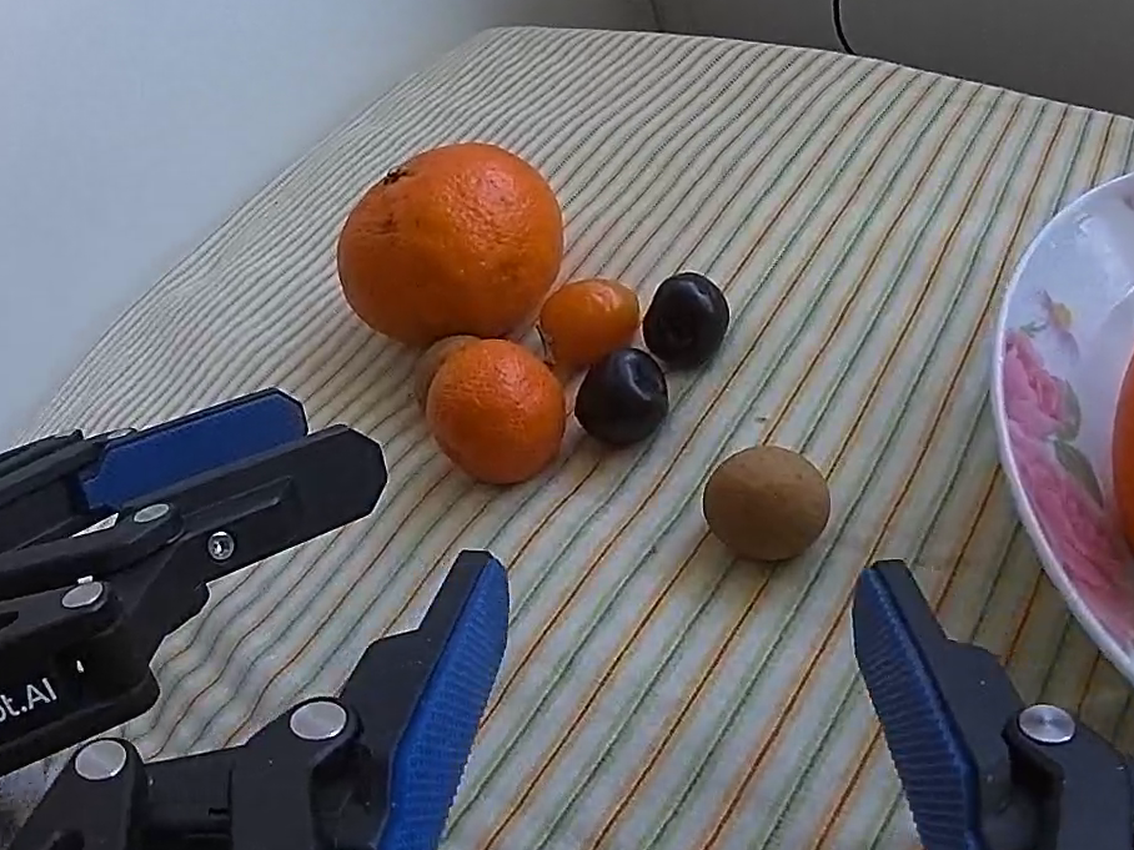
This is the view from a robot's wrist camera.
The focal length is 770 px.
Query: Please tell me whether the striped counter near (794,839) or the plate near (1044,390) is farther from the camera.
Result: The plate.
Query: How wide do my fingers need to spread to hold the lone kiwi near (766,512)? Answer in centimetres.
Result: 2.7 centimetres.
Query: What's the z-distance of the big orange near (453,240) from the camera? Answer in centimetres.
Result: 21.1 centimetres.
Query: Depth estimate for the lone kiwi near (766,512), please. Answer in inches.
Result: 6.3 inches.
